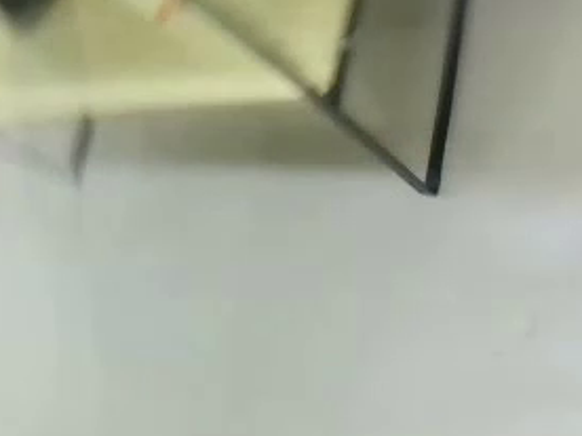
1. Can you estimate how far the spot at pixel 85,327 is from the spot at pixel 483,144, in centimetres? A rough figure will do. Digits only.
41
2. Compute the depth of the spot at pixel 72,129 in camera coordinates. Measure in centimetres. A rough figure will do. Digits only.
79
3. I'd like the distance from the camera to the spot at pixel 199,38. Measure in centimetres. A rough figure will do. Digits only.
48
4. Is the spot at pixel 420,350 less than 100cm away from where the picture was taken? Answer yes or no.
Yes.
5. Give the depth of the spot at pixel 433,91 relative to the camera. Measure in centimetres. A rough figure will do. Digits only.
56
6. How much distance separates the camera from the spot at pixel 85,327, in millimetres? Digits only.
700
